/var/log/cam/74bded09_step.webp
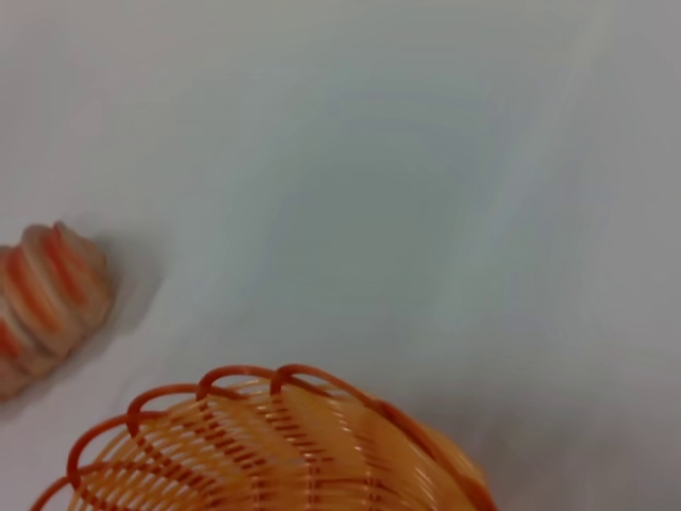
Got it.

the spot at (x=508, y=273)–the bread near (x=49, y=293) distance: 7.9 inches
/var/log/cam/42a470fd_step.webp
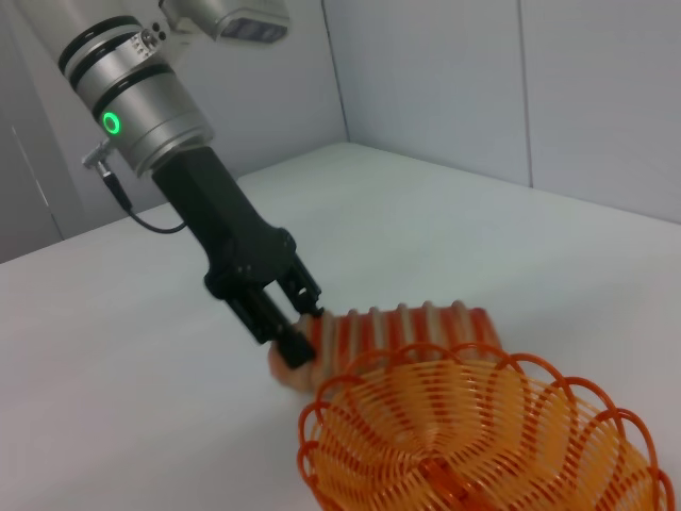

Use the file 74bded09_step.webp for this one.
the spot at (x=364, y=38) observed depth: 13.3 inches
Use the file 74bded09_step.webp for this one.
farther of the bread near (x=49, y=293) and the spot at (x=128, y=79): The spot at (x=128, y=79)
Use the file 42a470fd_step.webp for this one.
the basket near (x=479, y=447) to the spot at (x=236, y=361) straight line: 8.3 inches
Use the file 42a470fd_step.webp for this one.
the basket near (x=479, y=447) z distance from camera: 13.7 inches
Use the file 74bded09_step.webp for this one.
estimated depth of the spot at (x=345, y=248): 11.2 inches
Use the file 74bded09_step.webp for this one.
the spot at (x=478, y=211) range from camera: 10.7 inches
